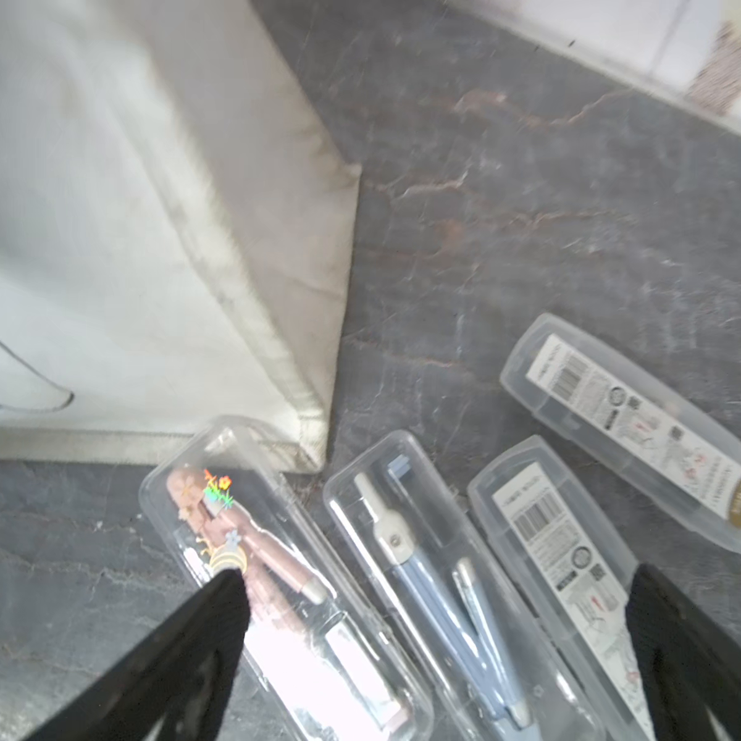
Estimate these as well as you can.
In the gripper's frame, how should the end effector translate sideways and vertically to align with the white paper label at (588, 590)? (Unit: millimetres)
64 to the right / 68 down
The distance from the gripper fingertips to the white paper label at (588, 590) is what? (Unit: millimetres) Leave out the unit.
108
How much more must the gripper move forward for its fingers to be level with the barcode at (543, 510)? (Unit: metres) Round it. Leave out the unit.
0.07
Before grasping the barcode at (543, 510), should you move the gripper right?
Yes.
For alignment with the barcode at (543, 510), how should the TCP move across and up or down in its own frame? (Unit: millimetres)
47 to the right / 46 down
